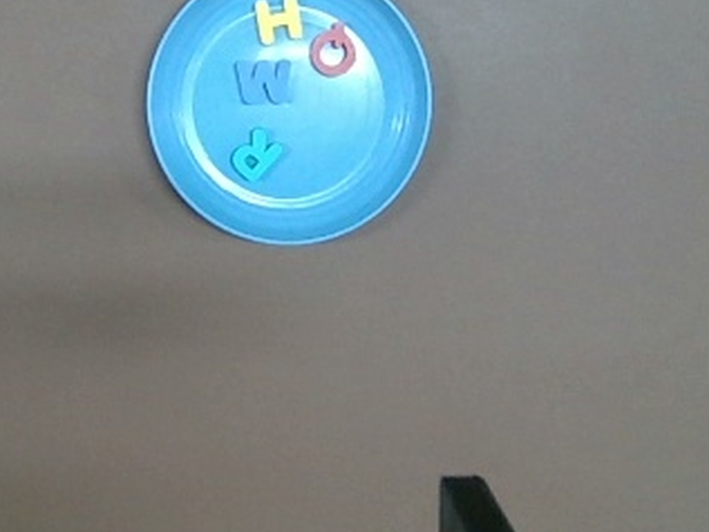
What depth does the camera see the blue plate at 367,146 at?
62.1 cm
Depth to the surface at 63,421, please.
64.7 cm
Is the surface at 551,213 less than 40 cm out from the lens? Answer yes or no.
no
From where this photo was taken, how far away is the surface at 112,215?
61.8 cm
